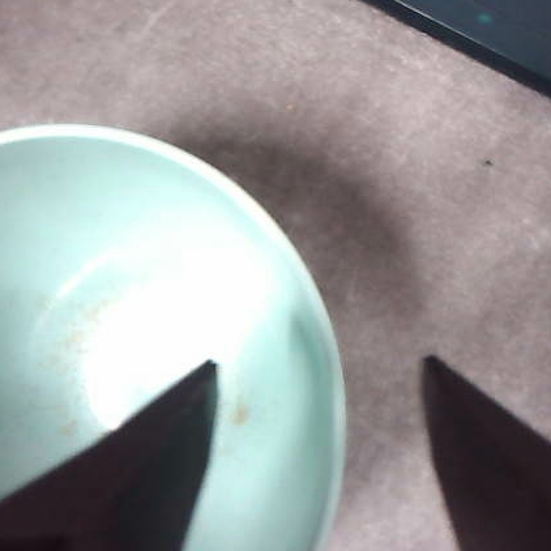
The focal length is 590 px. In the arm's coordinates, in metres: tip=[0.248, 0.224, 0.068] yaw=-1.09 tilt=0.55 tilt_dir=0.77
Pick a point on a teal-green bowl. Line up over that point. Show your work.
Teal-green bowl: pixel (46, 316)
Where the gripper would land: (323, 376)
Offset right in the picture ≈ -0.086 m
Offset up in the picture ≈ 0.012 m
Picture right, in the arm's axes = (cos(yaw), sin(yaw)) = (cos(-1.09), sin(-1.09)) = (0.462, -0.887)
Picture up, in the arm's axes = (-sin(yaw), cos(yaw)) = (0.887, 0.462)
Move = offset right * picture right + offset up * picture up = -0.086 * (0.462, -0.887) + 0.012 * (0.887, 0.462) = (-0.029, 0.082) m
New position = tip + move = (0.248, 0.224) + (-0.029, 0.082) = (0.219, 0.306) m
Length of the move = sqrt((-0.029)^2 + 0.082^2) = 0.087 m
Already lined up (within 0.02 m)? 0.087 >= 0.02, so no
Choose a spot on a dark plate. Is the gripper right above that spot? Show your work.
Dark plate: pixel (543, 3)
Where the gripper would land: (323, 376)
Offset right in the picture ≈ 0.056 m
Offset up in the picture ≈ 0.101 m
Picture right, in the arm's axes = (cos(yaw), sin(yaw)) = (cos(-1.09), sin(-1.09)) = (0.462, -0.887)
Picture up, in the arm's axes = (-sin(yaw), cos(yaw)) = (0.887, 0.462)
Move = offset right * picture right + offset up * picture up = 0.056 * (0.462, -0.887) + 0.101 * (0.887, 0.462) = (0.115, -0.003) m
New position = tip + move = (0.248, 0.224) + (0.115, -0.003) = (0.363, 0.221) m
Length of the move = sqrt(0.115^2 + (-0.003)^2) = 0.115 m
Lined up (within 0.02 m)? 0.115 >= 0.02, so no
